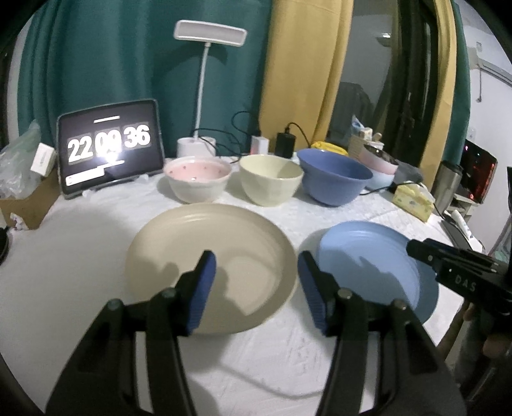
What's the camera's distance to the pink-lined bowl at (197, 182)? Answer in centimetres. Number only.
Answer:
27.5
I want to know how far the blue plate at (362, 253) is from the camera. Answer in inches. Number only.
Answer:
9.9
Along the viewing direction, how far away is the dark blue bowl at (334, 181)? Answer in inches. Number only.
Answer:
12.3
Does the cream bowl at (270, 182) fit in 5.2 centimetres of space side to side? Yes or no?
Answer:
no
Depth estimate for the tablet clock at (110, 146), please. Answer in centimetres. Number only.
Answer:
30.9
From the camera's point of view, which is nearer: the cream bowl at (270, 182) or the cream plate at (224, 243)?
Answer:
cream plate
